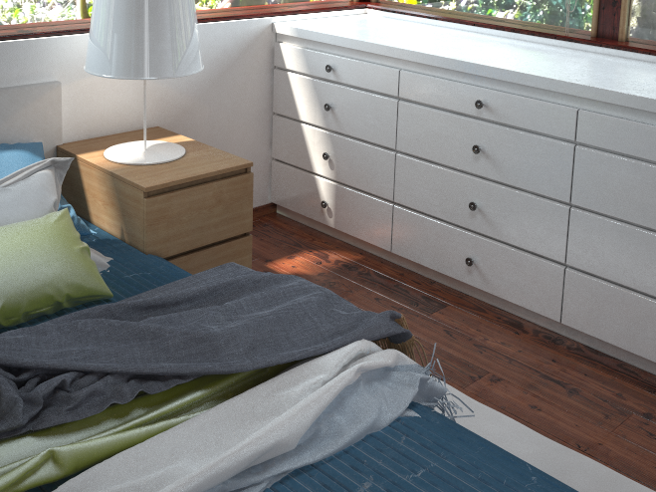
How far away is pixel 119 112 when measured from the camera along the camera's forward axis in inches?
133

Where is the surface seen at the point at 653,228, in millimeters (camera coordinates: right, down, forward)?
(994, -48, 2664)

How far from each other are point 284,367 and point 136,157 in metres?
1.18

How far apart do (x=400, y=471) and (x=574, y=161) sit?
4.31 feet

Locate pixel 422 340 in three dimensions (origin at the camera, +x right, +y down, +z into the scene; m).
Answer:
(0.32, 0.30, 3.03)

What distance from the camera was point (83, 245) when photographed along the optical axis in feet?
8.39

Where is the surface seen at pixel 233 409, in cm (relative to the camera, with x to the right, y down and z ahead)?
(-20, 33, 199)

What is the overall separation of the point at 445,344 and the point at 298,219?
1.18 meters

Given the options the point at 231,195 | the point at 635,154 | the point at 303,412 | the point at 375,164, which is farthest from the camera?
the point at 375,164

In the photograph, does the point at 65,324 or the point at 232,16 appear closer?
the point at 65,324

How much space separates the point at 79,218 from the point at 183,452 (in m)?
1.32

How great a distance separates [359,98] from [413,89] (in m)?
0.30

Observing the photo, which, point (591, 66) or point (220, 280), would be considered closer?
point (220, 280)

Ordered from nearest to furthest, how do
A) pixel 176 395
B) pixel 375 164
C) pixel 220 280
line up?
pixel 176 395 < pixel 220 280 < pixel 375 164

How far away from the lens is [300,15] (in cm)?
382

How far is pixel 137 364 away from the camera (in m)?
2.01

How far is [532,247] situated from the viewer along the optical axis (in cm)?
302

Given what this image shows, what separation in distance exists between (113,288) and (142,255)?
244mm

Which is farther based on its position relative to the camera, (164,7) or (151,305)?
(164,7)

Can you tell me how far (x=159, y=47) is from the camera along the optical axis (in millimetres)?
2822

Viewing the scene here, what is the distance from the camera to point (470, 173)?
316 cm

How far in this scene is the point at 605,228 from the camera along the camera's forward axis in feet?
9.14

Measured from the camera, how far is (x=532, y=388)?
277 centimetres
